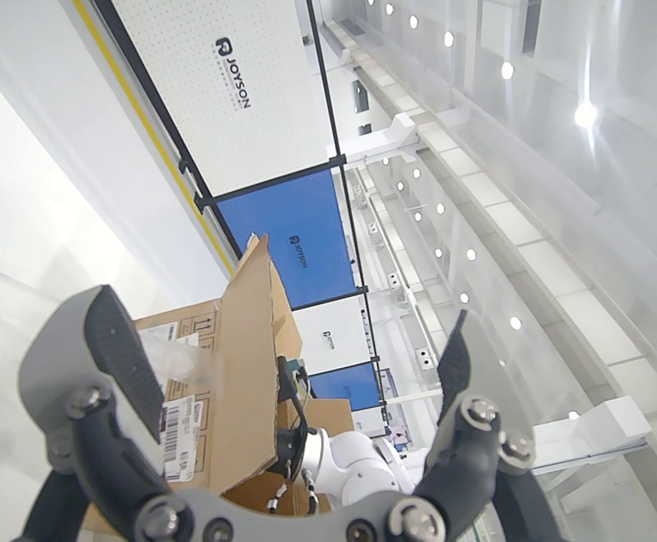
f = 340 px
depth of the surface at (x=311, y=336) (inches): 156
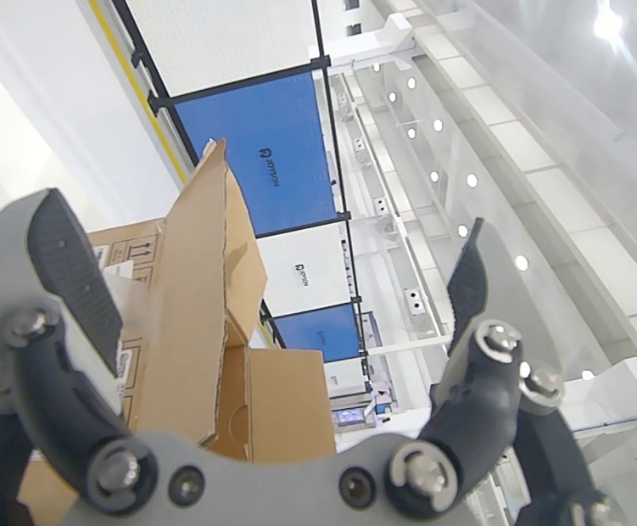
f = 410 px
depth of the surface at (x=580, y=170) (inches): 199
